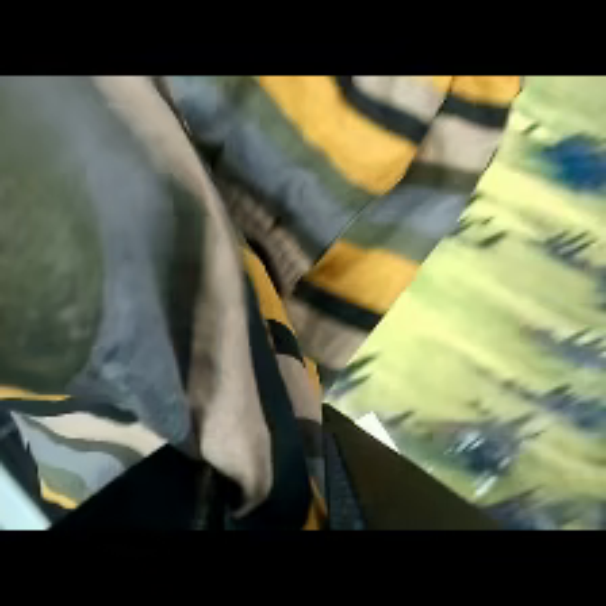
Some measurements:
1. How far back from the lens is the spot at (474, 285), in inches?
Approximately 14.1 in.
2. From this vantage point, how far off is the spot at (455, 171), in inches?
Approximately 13.2 in.
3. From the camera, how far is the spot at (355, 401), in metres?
Approximately 0.377 m.
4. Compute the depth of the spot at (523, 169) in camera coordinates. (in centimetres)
Approximately 34.5 cm.
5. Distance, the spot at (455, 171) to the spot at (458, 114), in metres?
Approximately 0.029 m.
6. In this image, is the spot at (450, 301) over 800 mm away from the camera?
No.
